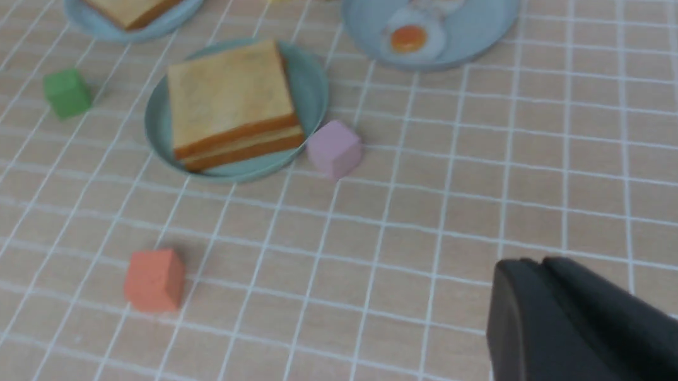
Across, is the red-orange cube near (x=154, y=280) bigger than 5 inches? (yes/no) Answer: No
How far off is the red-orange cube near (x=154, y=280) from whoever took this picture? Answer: In camera coordinates, the red-orange cube near (x=154, y=280) has a depth of 45.6 centimeters.
